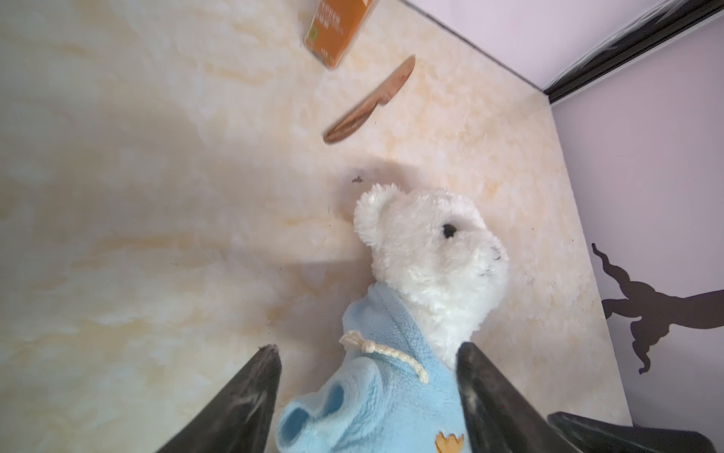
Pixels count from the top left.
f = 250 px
hand lateral shift for the sleeve at (310, 412) (millimetres):
left: 26
the sleeve at (310, 412) distance from viewpoint (millimetres):
123
EE-frame vertical error the sleeve at (310, 412) (millimetres):
down: 48
